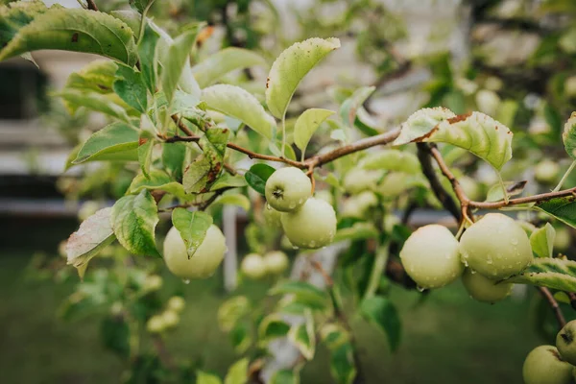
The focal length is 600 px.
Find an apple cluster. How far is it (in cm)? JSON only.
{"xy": [469, 256], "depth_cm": 41.4}
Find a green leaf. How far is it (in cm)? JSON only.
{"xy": [472, 136], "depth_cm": 39.9}
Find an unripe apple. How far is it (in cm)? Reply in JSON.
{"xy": [495, 247], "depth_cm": 39.7}
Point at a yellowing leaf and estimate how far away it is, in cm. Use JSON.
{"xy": [294, 71], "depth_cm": 42.4}
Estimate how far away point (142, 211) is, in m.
0.408
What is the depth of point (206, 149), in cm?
40.7
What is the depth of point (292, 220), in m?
0.441
